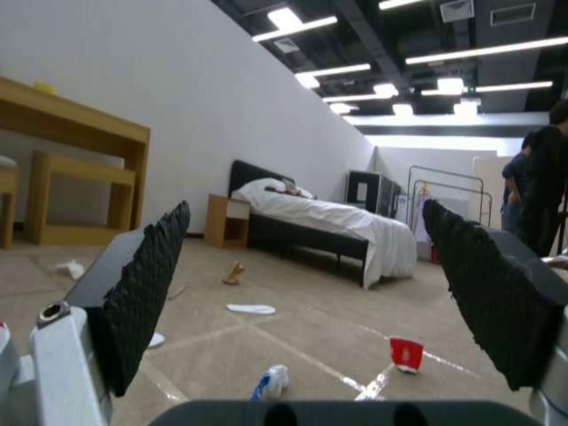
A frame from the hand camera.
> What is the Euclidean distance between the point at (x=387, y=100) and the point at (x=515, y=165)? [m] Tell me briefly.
Best guess: 5.55 meters.
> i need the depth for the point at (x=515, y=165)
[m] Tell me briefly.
3.38 meters or so.
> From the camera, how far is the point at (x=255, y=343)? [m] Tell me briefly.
I'd estimate 1.20 meters.
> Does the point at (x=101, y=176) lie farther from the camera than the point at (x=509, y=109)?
nope
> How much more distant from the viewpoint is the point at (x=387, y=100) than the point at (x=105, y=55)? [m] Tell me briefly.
I'd say 5.97 meters.
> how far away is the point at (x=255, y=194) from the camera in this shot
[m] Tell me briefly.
Approximately 3.56 meters.
